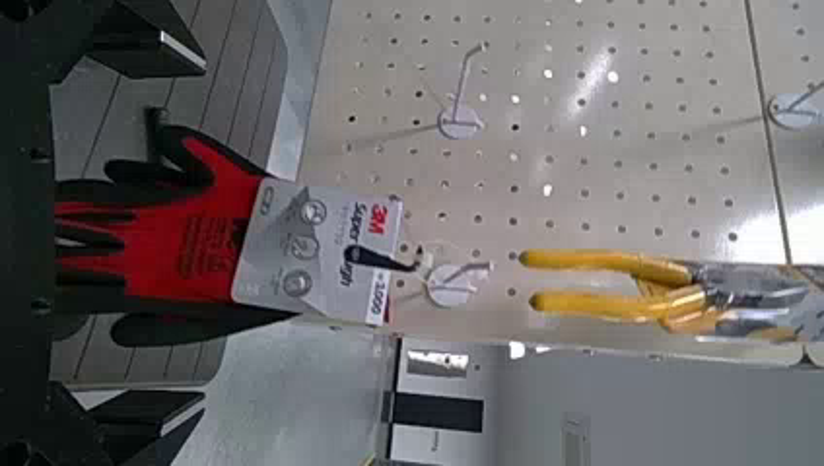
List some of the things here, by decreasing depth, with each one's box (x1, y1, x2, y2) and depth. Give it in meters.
1. white pegboard hook: [437, 43, 488, 140]; 0.366 m
2. white pegboard: [299, 0, 801, 363]; 0.362 m
3. white pegboard hook: [768, 82, 824, 130]; 0.356 m
4. white pegboard hook: [426, 262, 494, 309]; 0.323 m
5. red black work glove: [54, 126, 292, 346]; 0.240 m
6. yellow handled pliers: [521, 250, 808, 326]; 0.228 m

